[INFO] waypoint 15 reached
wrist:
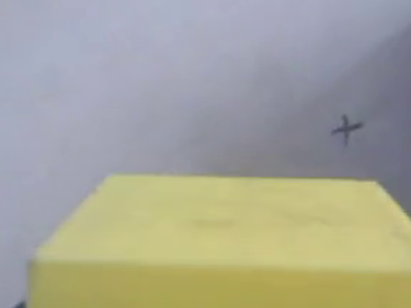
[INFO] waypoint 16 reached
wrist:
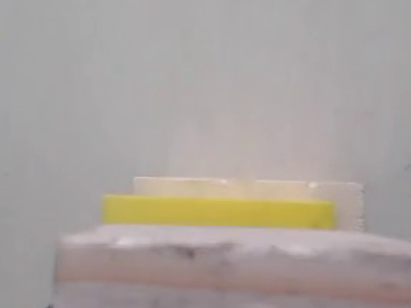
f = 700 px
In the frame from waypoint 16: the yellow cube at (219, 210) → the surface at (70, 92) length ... 169 mm
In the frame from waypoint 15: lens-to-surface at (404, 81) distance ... 223 mm
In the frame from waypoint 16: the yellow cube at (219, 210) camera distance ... 178 mm
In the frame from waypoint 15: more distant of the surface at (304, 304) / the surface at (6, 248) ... The surface at (6, 248)
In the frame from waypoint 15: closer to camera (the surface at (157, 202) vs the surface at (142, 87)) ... The surface at (157, 202)
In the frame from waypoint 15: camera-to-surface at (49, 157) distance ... 226 mm
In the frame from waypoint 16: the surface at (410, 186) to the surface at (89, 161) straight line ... 145 mm
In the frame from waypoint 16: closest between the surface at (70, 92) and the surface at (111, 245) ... The surface at (111, 245)
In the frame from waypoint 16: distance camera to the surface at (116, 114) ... 324 mm
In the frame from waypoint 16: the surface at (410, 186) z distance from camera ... 310 mm
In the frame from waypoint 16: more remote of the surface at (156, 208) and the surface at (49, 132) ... The surface at (49, 132)
